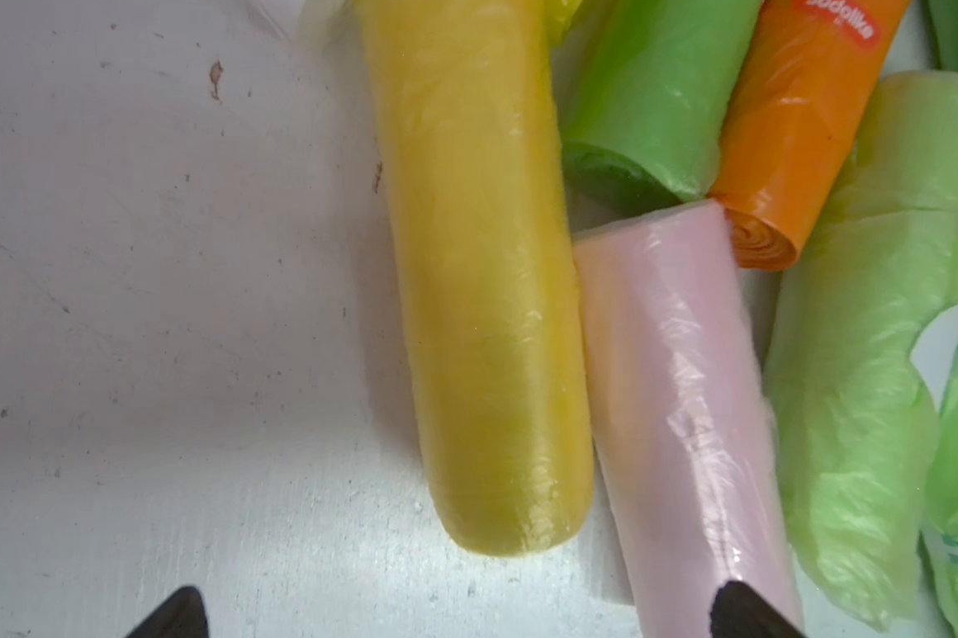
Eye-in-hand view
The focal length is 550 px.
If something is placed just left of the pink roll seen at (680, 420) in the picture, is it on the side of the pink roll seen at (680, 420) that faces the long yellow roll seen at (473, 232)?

Yes.

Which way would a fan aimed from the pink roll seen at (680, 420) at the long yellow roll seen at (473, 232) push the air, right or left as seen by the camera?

Left.

